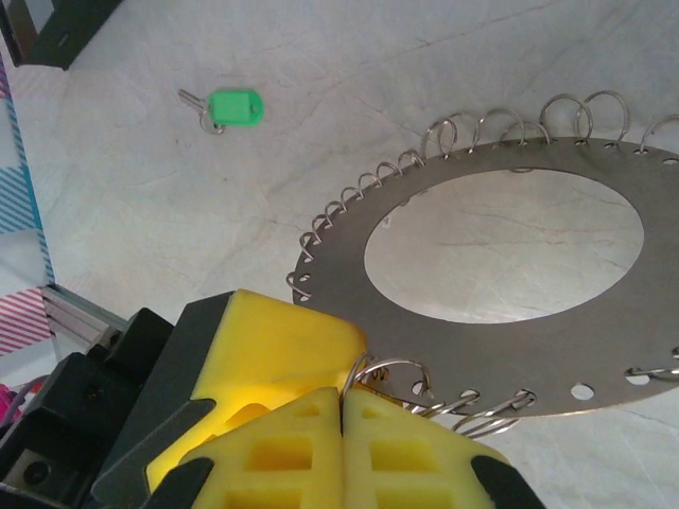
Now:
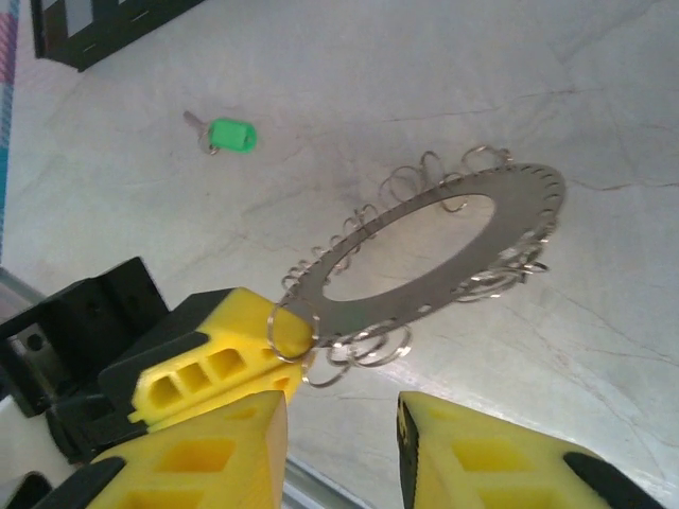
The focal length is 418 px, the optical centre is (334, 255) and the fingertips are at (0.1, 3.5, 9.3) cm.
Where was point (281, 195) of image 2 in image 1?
[305, 167]
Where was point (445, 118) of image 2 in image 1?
[494, 26]
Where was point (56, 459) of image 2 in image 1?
out of view
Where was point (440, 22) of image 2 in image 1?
out of view
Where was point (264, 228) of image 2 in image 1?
[294, 208]
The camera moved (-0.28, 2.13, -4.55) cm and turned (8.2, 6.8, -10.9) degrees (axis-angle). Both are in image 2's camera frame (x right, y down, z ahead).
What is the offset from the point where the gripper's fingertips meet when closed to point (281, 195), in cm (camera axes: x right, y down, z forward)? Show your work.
Match in image 1: (305, 167)
Lens distortion: small
Without the rotation = (305, 167) rotated by (-8.2, -6.8, 10.9) degrees = (267, 218)
Shift in y = 218 − 195 = 23 px
Pixels from centre = 218 − 255 = -37 px
Depth = (focal length × move down − pixels from centre × move ahead) ÷ shift = (418 × 2.13 − (-37) × (-4.55)) ÷ 23 = (890.34 − 168.35) ÷ 23 = 721.99 ÷ 23 = 31.4 cm
Right of the camera = (x − centre x) × depth ÷ focal length = (281 − 334) × 31.4 ÷ 418 = -4.0 cm
Down from the camera = (y − centre y) × depth ÷ focal length = (195 − 255) × 31.4 ÷ 418 = -4.5 cm
From the fingertips = (right, down, depth) − fingertips = (-4.0, -4.5, 31.4) − (0.1, 3.5, 9.3) = (-4.1, -8.0, 22.1) cm
Would the fingertips close on that exact spot? no
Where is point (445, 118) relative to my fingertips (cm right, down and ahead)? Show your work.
Match in image 1: (494, 26)
Lens distortion: small, but the shift is too small to rely on once the turn is undone
Depth by eye ≈ 24.6 cm
Right of the camera = (x − centre x) × depth ÷ focal length = (445 − 334) × 24.6 ÷ 418 = 6.5 cm
Down from the camera = (y − centre y) × depth ÷ focal length = (118 − 255) × 24.6 ÷ 418 = -8.1 cm
From the fingertips = (right, down, depth) − fingertips = (6.5, -8.1, 24.6) − (0.1, 3.5, 9.3) = (6.4, -11.6, 15.3) cm
Would the fingertips close on that exact spot? no
